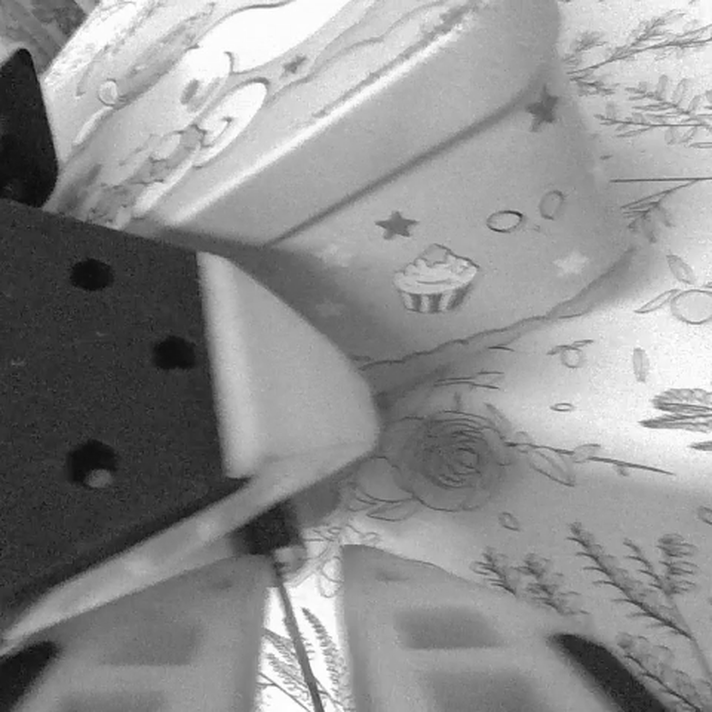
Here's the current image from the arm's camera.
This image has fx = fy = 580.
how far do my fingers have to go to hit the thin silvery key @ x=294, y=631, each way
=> Left: 1 mm / down: 49 mm / forward: 30 mm
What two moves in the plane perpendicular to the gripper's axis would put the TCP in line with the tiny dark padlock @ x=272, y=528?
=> Left: 5 mm / up: 6 mm
